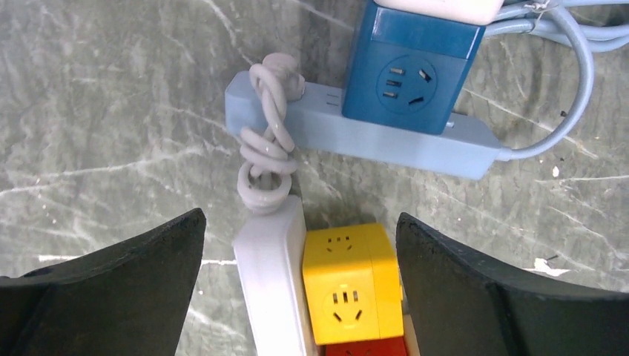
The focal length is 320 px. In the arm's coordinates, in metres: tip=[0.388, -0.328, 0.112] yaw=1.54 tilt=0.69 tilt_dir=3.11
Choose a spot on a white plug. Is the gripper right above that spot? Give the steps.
White plug: at (269, 240)
Going straight down, the gripper lands at: (306, 178)
Gap right in the picture: about -0.017 m
Gap up in the picture: about -0.020 m
Picture right, in the arm's axes = (cos(yaw), sin(yaw)) = (cos(1.54), sin(1.54)) = (0.031, 1.000)
Picture up, in the arm's axes = (-sin(yaw), cos(yaw)) = (-1.000, 0.031)
Move = gap right * picture right + gap up * picture up = -0.017 * (0.031, 1.000) + (-0.020) * (-1.000, 0.031) = (0.019, -0.018) m
Target = tip + move = (0.388, -0.328) + (0.019, -0.018) = (0.407, -0.346) m
Length of the move = sqrt(0.019^2 + (-0.018)^2) = 0.026 m
Lined up (within 0.02 m)? 0.026 >= 0.02, so no
